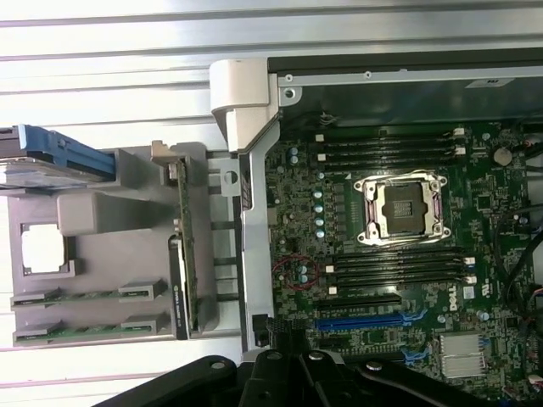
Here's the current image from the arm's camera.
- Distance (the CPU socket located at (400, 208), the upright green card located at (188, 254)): 22.4 centimetres
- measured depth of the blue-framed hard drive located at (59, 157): 24.0 centimetres
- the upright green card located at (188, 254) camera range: 30.0 centimetres
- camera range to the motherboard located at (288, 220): 35.5 centimetres
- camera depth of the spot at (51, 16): 37.5 centimetres
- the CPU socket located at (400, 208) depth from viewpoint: 35.6 centimetres
